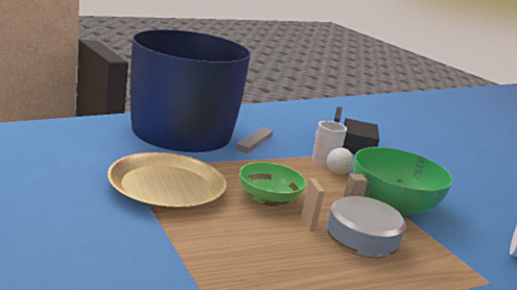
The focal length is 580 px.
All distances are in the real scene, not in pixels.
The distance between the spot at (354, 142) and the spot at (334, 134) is 8.7 centimetres.
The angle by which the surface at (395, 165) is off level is 71°.
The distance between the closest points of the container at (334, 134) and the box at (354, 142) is 3.6 centimetres.
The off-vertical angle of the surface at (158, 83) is 1°.
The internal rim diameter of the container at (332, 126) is 3.7 centimetres.
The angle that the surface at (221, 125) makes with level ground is 84°.
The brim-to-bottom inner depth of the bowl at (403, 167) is 4.4 centimetres.
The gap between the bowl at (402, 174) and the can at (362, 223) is 1.8 centimetres.
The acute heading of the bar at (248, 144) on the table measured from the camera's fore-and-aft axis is 21°.
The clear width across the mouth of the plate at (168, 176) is 13.6 centimetres.
